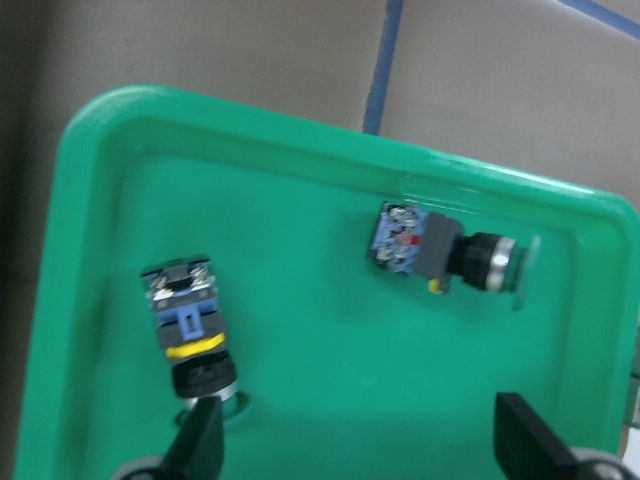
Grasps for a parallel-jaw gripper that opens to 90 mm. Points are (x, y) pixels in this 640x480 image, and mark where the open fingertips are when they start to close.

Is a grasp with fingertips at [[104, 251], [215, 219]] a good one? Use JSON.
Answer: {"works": false, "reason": "slips"}

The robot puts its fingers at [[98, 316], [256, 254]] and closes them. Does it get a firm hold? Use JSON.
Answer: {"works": true}

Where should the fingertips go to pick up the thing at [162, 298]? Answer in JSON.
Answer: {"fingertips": [[142, 362], [248, 323]]}

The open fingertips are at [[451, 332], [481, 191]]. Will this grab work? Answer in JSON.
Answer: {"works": true}

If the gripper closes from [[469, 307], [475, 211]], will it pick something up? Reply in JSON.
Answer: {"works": true}

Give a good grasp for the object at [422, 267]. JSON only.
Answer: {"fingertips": [[464, 307], [481, 214]]}

